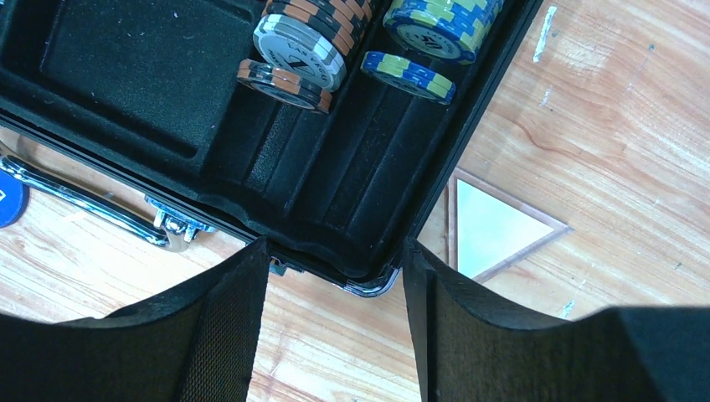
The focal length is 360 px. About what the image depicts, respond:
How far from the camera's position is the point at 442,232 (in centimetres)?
18.7

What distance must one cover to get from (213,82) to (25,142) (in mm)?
109

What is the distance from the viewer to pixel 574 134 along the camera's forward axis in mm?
177

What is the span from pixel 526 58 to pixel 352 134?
9.2 cm

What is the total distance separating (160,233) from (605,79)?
23.5 centimetres

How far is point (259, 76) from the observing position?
0.433 feet

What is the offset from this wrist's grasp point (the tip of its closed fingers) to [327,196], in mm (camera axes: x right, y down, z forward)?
(-6, -21, 27)

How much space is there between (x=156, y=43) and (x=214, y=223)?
0.09 m

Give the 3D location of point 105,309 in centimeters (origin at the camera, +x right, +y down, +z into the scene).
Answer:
(-13.8, 6.2, 20.1)

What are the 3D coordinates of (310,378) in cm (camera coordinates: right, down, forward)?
(-2.3, 10.1, 20.3)

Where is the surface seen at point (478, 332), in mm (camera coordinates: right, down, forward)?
(22, 23, 61)

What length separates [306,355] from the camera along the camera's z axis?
0.20 meters

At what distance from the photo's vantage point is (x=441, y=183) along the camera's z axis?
14.8 cm

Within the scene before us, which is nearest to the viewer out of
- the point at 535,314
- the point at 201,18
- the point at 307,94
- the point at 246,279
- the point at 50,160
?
the point at 535,314

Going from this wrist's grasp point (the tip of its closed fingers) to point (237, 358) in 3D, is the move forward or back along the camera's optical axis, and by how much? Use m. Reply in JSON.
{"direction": "back", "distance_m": 0.046}

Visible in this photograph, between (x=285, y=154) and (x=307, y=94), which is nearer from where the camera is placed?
(x=307, y=94)

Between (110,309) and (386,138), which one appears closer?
(386,138)

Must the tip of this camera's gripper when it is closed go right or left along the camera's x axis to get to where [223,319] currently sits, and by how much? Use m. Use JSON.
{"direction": "left", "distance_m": 0.027}

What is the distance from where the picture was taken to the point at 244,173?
0.577ft

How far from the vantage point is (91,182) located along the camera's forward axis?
0.623ft

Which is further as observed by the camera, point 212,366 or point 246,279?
point 246,279

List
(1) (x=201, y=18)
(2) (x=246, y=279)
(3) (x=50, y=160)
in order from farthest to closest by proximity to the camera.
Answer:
1. (3) (x=50, y=160)
2. (1) (x=201, y=18)
3. (2) (x=246, y=279)

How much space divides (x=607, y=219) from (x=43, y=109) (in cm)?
26.8

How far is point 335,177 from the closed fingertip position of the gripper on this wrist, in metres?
0.04

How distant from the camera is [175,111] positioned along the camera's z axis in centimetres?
17.5

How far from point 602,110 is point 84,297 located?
11.46 inches

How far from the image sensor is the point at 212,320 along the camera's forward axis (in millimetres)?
85
